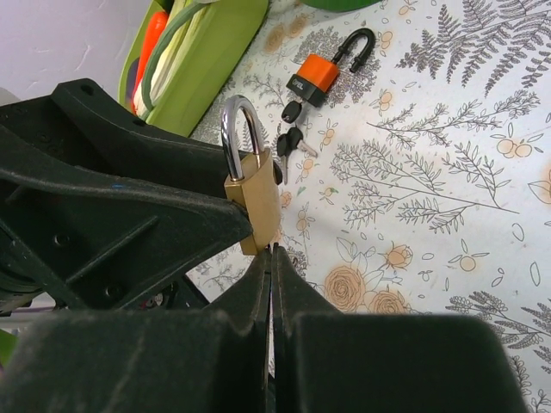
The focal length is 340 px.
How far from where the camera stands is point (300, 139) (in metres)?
0.348

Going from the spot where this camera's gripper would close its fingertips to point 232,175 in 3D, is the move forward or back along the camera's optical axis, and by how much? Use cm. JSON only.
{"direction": "back", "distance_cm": 2.8}

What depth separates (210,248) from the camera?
0.129 m

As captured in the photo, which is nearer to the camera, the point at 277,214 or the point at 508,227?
the point at 277,214

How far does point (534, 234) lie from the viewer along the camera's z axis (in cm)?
18.9

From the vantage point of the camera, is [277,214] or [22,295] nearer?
[277,214]

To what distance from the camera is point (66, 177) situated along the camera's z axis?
0.409 ft

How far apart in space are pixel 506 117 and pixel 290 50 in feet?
0.859

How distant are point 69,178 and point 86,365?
0.114 meters

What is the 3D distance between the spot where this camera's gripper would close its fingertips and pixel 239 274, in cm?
24.3

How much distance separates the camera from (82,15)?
0.645m

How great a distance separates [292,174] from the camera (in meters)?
0.352

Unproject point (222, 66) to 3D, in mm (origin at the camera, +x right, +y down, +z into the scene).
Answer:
(-74, -200, 470)

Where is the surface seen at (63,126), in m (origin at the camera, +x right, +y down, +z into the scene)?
(-0.106, -0.042, 0.167)

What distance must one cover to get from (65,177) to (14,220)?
1.11 inches

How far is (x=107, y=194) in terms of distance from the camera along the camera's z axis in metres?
0.122

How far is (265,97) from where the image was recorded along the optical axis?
417mm

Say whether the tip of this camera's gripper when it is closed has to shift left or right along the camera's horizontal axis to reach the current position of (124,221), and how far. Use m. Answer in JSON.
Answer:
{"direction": "left", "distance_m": 0.058}

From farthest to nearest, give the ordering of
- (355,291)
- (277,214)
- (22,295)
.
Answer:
(355,291), (22,295), (277,214)

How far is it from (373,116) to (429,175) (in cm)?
7.8

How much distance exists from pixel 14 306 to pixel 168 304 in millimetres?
285

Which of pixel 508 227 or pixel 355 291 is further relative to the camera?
pixel 355 291

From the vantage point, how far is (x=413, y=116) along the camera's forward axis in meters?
0.261

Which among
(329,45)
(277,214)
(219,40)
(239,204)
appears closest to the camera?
(239,204)

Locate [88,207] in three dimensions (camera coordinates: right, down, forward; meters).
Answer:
(-0.074, -0.001, 0.133)

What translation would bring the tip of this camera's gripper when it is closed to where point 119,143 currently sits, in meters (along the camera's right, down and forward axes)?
(-0.077, -0.053, 0.020)

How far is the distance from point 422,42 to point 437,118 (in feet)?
0.231
